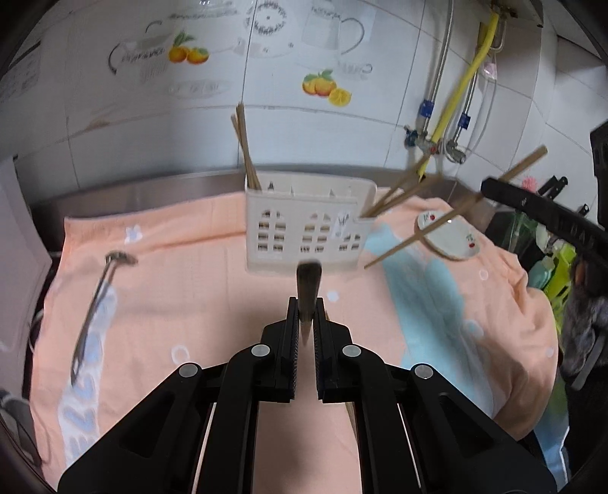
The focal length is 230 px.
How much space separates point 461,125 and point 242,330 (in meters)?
0.653

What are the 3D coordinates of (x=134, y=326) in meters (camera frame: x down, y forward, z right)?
(0.108, 0.236, -0.229)

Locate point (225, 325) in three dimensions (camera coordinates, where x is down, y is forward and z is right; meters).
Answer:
(0.105, 0.283, -0.107)

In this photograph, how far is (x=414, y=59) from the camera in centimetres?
33.7

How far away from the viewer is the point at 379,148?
18.73 inches

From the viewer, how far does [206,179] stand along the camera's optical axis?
1.185ft

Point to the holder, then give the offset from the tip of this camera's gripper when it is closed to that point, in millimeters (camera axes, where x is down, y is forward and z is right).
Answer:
[307, 231], offset (-53, 193, 3)

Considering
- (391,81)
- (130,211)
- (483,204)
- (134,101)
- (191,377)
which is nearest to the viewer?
(191,377)

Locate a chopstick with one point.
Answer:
[385,254]

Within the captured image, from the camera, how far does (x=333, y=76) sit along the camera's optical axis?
336 mm

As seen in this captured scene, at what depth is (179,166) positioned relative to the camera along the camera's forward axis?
0.349m

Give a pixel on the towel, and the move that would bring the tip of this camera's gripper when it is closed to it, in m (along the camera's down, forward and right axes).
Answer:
(190,304), offset (0.048, 0.163, -0.163)

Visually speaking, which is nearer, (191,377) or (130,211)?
(191,377)

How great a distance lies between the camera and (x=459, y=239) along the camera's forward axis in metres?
0.525

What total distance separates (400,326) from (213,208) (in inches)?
14.31

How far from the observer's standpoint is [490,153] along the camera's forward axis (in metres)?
0.485

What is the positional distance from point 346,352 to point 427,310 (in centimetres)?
34.6

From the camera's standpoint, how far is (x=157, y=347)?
0.232 meters

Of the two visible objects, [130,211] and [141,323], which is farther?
[130,211]

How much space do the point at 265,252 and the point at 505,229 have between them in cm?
68.0
